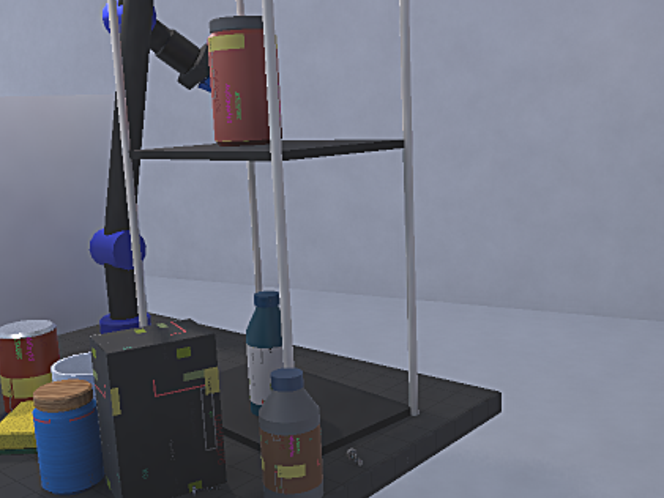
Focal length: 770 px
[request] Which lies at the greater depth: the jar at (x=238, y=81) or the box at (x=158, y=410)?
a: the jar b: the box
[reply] a
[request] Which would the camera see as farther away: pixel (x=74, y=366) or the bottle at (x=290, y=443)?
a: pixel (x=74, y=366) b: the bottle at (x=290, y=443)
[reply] a
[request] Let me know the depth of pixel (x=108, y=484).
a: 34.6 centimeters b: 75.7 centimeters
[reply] b
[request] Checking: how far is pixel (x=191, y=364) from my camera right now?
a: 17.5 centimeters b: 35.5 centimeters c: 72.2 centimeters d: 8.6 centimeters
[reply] c
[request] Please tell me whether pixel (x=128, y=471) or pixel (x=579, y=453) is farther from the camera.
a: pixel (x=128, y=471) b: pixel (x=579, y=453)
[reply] b
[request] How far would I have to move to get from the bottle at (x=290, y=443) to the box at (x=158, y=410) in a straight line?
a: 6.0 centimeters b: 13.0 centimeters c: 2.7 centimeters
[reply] b
